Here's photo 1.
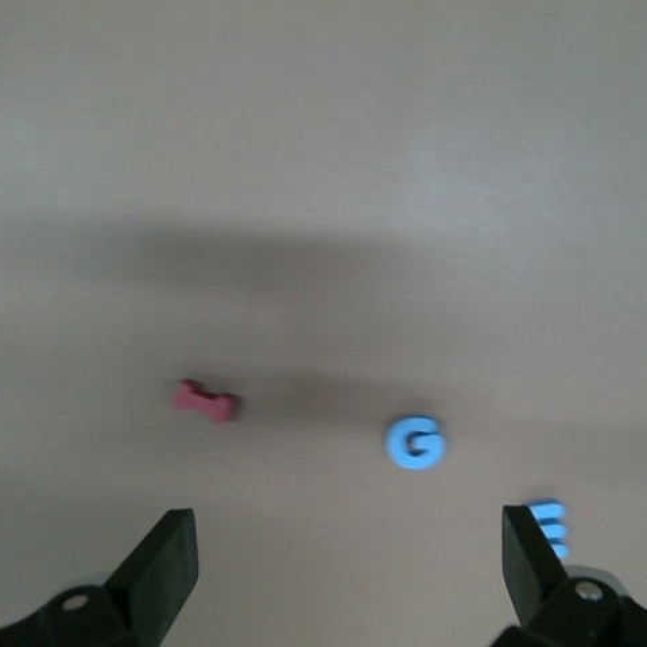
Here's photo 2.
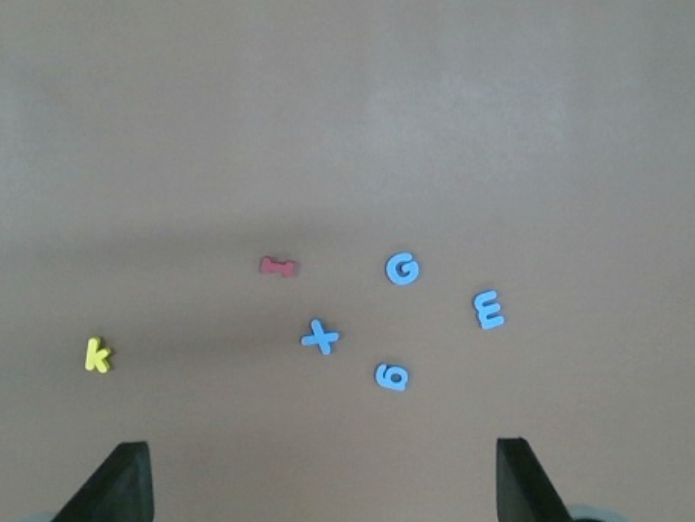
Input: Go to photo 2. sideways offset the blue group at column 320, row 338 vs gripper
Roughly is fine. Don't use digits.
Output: three centimetres left
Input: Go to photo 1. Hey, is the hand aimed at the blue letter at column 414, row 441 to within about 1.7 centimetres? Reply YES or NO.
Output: NO
